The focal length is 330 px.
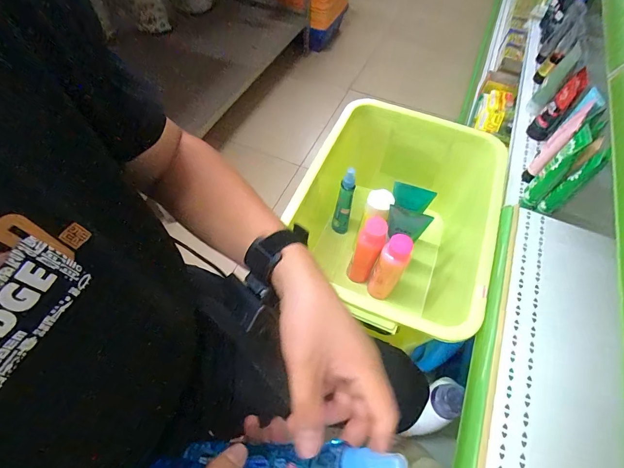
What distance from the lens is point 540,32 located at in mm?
1069

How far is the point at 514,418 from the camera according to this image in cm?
44.1

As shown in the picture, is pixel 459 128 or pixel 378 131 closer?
pixel 459 128

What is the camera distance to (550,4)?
100.5 centimetres

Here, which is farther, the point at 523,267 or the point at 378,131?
the point at 378,131

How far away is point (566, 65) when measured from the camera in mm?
756

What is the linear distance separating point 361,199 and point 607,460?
29.24 inches

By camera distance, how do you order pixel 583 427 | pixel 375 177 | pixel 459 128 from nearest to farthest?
pixel 583 427 < pixel 459 128 < pixel 375 177

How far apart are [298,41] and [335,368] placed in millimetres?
2010

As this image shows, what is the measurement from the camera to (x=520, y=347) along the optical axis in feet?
1.607

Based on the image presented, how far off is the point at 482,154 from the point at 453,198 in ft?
0.474

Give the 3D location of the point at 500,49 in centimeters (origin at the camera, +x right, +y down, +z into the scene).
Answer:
(92.6, -90.2, 162.4)

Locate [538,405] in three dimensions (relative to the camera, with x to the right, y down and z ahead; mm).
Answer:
(307, 232, 450)

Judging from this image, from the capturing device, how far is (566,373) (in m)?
0.468

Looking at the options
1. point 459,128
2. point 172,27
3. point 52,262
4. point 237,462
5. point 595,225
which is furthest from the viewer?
point 172,27

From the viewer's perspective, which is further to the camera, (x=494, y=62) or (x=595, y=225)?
(x=494, y=62)

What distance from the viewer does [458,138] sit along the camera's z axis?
789 millimetres

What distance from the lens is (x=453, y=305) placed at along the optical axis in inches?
32.22

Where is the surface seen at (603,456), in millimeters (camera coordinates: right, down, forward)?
(366, 279, 416)

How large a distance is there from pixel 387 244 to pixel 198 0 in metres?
1.601

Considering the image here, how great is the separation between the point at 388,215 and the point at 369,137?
0.914 feet

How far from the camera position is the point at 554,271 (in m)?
0.556

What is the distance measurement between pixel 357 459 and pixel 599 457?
37.8 centimetres
